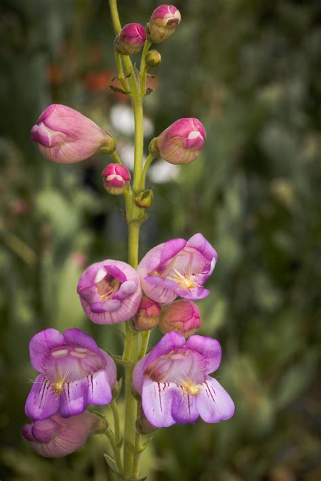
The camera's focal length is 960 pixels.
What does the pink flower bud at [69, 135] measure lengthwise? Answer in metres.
Taking its longest dimension, the pink flower bud at [69, 135] measures about 0.025 m.

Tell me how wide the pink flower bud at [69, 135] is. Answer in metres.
The estimated width of the pink flower bud at [69, 135] is 0.016 m.

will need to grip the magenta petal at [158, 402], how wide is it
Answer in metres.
From the image, the width of the magenta petal at [158, 402] is estimated at 0.009 m.

